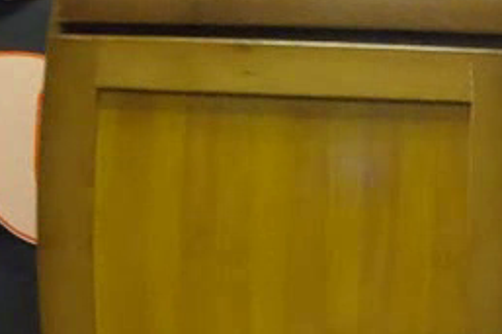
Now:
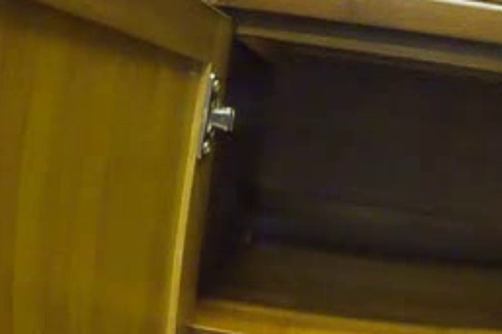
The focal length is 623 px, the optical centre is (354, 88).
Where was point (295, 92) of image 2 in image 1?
hidden
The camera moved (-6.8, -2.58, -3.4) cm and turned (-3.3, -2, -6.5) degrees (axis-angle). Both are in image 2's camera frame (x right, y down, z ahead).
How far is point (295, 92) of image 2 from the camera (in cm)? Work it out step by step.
Match in image 1: hidden, so can't triangulate
Estimated depth ≈ 73.2 cm
